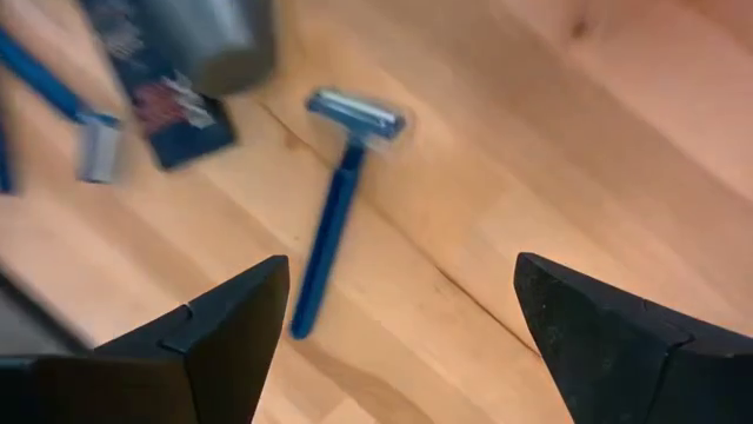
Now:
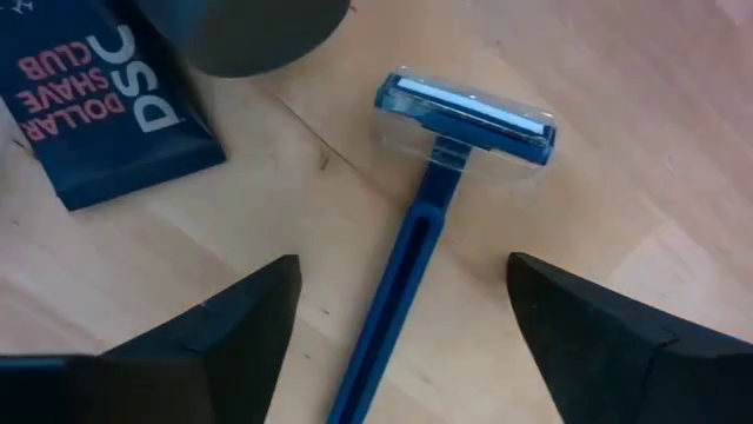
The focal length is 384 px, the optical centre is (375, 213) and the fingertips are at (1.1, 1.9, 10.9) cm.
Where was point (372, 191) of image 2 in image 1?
[320, 162]
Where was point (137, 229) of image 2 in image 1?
[195, 183]
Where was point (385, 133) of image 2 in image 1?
[320, 125]
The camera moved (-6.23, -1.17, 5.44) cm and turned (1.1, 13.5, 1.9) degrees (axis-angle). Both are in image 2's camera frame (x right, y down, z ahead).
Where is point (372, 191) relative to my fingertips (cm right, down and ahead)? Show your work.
Match in image 1: (320, 162)
Lens distortion: small
Corrected for the turn = (320, 162) rotated by (-1.1, -13.5, -1.9) degrees = (221, 170)
Disparity in x = 221 − 372 = -151 px
Pixels from centre = 221 − 375 = -154 px
Depth = (focal length × move right − pixels from centre × move ahead) ÷ disparity = (384 × (-6.23) − (-154) × 5.44) ÷ (-151) = (-2392.32 − (-837.76)) ÷ (-151) = -1554.56 ÷ (-151) = 10.3 cm
Right of the camera = (x − centre x) × depth ÷ focal length = (372 − 375) × 10.3 ÷ 384 = -0.1 cm
Down from the camera = (y − centre y) × depth ÷ focal length = (191 − 213) × 10.3 ÷ 384 = -0.6 cm
From the fingertips = (right, down, depth) − fingertips = (-0.1, -0.6, 10.3) − (1.1, 1.9, 10.9) = (-1.2, -2.5, -0.6) cm
Would the fingertips close on that exact spot? no
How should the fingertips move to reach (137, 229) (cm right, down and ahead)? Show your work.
Match in image 1: (195, 183)
Lens distortion: small
Corrected for the turn = (195, 183) rotated by (-1.1, -13.5, -1.9) degrees = (68, 195)
Disparity in x = 68 − 137 = -69 px
Pixels from centre = 68 − 375 = -307 px
Depth = (focal length × move right − pixels from centre × move ahead) ÷ disparity = (384 × (-6.23) − (-307) × 5.44) ÷ (-69) = (-2392.32 − (-1670.08)) ÷ (-69) = -722.24 ÷ (-69) = 10.5 cm
Right of the camera = (x − centre x) × depth ÷ focal length = (137 − 375) × 10.5 ÷ 384 = -6.5 cm
Down from the camera = (y − centre y) × depth ÷ focal length = (229 − 213) × 10.5 ÷ 384 = 0.4 cm
From the fingertips = (right, down, depth) − fingertips = (-6.5, 0.4, 10.5) − (1.1, 1.9, 10.9) = (-7.6, -1.5, -0.4) cm
Would the fingertips close on that exact spot? no
